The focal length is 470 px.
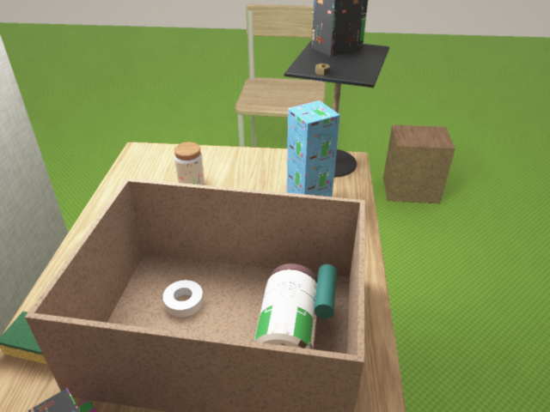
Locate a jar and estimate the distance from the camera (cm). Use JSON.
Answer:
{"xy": [189, 164], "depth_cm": 101.3}

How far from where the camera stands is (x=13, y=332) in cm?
71.7

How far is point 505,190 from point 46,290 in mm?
2519

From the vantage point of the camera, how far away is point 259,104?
2.379 meters

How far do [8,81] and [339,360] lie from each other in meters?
1.052

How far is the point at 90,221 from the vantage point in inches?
38.52

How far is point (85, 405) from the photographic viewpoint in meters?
0.614

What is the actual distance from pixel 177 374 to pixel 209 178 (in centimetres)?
58.2

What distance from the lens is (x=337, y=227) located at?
78.6cm

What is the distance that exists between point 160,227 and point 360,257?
380 millimetres

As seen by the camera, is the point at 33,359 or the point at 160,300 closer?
the point at 33,359

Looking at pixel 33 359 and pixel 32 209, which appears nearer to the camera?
pixel 33 359

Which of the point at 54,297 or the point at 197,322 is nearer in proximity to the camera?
the point at 54,297

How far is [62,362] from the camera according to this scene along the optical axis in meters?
0.614

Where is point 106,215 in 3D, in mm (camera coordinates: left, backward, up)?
(259, -732, -14)

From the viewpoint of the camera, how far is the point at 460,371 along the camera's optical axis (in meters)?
1.695

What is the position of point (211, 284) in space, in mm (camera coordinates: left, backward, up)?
(111, -834, -138)

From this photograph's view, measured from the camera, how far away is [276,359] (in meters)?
0.539

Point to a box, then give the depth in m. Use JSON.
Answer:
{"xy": [312, 149], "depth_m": 0.895}

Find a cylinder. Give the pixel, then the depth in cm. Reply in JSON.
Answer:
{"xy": [326, 292], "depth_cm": 71.2}
